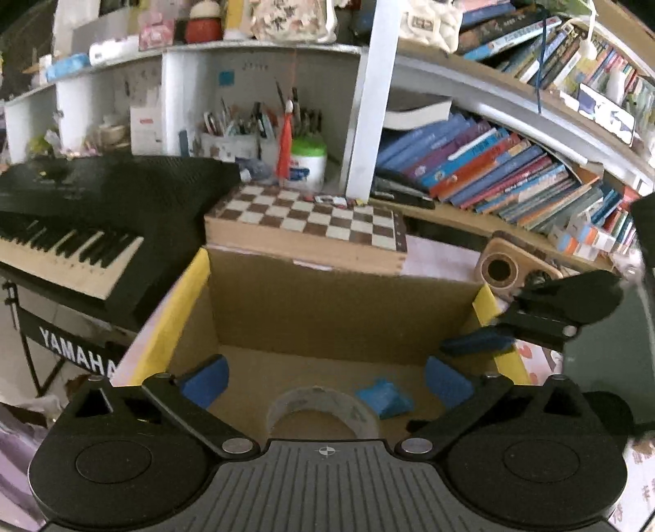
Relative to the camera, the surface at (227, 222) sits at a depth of 40.4 centimetres.
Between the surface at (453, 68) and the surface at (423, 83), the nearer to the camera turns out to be the surface at (453, 68).
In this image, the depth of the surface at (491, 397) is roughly 7.6 centimetres.
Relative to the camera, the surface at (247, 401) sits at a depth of 25.4 centimetres.
